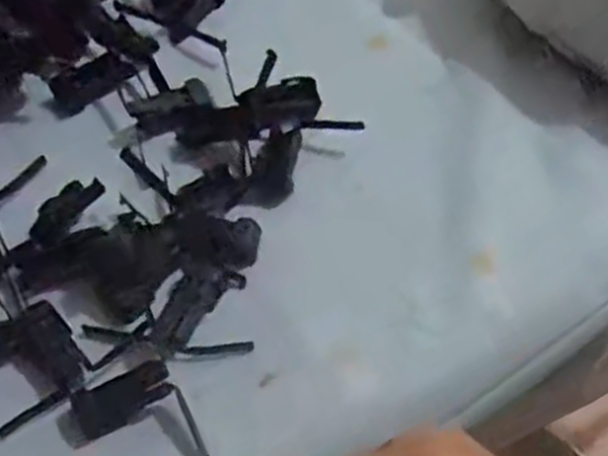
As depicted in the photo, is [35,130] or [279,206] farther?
[35,130]

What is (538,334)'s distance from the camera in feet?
1.173

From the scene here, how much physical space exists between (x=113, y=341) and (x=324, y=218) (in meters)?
0.122

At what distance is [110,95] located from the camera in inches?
18.54

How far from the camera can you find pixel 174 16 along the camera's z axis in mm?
503

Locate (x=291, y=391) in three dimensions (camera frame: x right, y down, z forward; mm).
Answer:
(-5, 76, 349)

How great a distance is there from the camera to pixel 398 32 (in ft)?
1.582

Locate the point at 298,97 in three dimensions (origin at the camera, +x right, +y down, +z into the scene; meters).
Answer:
(-0.002, -0.072, 0.447)

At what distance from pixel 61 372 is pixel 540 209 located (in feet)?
0.822

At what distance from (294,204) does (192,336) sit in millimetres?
91

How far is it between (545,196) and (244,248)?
158 mm

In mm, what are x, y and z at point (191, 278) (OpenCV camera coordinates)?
(-54, 26, 382)

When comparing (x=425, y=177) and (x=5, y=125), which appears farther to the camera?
(x=5, y=125)

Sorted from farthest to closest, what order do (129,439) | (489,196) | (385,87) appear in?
(385,87), (489,196), (129,439)

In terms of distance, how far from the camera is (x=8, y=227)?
407 millimetres

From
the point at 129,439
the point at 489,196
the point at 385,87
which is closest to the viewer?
the point at 129,439

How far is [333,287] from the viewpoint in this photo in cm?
38.0

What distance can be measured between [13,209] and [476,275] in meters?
0.241

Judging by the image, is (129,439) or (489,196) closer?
(129,439)

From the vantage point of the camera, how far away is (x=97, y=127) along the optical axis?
45.7 cm

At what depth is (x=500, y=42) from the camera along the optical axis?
1.517ft

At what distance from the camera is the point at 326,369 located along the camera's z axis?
0.356 meters

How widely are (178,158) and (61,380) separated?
0.441ft
